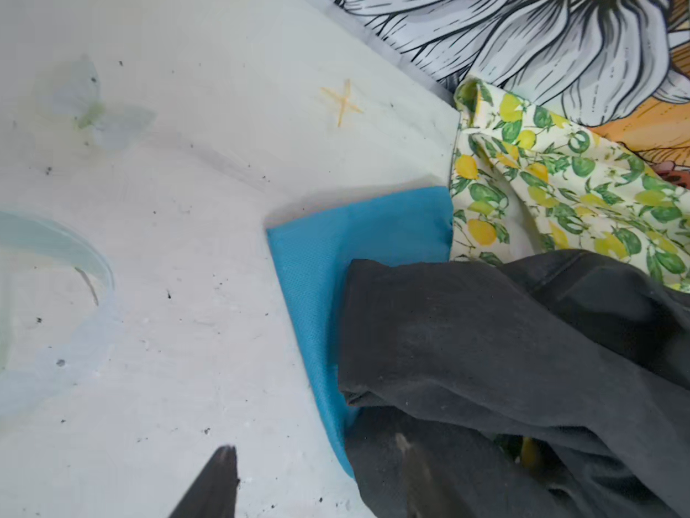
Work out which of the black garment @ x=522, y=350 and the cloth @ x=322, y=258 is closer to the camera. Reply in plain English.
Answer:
It looks like the black garment is nearer.
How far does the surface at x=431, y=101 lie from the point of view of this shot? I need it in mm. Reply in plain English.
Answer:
299mm.
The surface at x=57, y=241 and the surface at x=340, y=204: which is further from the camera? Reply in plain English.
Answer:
The surface at x=340, y=204.
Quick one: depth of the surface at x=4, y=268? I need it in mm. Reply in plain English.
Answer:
It's about 148mm away.
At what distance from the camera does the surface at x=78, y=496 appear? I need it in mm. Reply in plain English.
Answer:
It's about 154mm away.
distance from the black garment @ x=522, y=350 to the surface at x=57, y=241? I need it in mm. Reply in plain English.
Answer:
Roughly 216mm.
